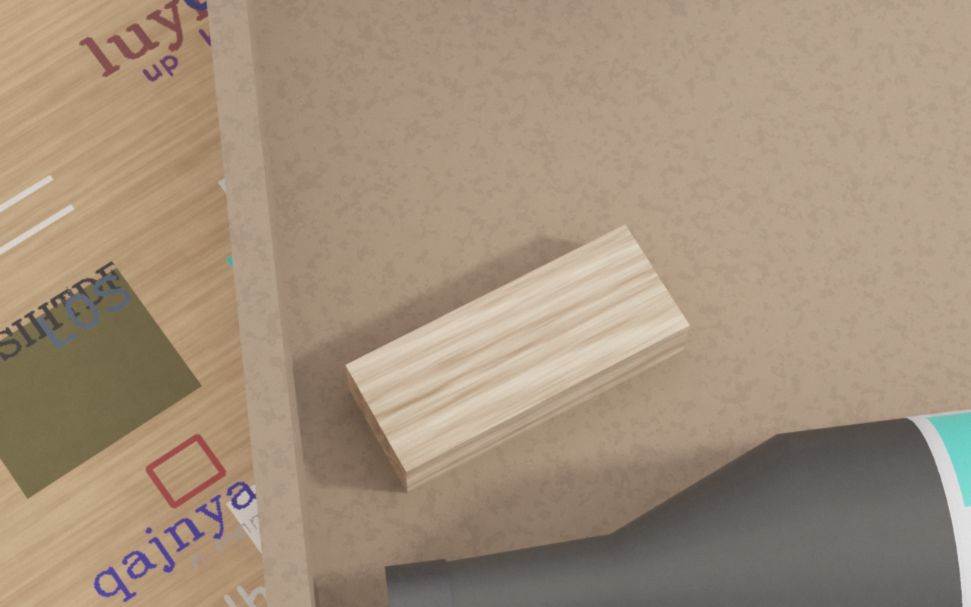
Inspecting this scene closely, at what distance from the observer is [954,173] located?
0.71 metres

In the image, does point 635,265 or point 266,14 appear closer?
point 635,265

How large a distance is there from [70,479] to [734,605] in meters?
0.21

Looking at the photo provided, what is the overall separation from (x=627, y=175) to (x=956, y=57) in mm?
119

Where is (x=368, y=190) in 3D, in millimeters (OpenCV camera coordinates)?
(-38, -36, 707)

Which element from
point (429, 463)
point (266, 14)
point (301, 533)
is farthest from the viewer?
point (266, 14)

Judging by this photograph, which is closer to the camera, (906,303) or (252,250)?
(252,250)

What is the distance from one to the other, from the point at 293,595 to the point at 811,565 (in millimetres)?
137

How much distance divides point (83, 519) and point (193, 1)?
0.18 metres

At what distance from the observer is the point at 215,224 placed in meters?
0.70

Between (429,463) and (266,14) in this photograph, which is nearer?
(429,463)

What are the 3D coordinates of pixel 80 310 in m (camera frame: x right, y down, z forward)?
(-0.128, 0.002, 0.693)

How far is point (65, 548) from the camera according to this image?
662mm

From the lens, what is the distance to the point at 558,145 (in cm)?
71.4

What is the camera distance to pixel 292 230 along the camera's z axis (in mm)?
701

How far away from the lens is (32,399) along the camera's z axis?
2.233ft

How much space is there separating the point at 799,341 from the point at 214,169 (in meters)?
0.20

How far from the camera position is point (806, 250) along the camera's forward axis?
70.0cm

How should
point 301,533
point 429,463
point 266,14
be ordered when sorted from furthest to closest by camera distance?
point 266,14 → point 429,463 → point 301,533

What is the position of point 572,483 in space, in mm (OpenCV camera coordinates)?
(26, 55, 668)

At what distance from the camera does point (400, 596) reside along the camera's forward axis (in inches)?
23.59

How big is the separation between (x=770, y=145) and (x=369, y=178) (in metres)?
0.13

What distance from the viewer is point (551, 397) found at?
2.161 feet
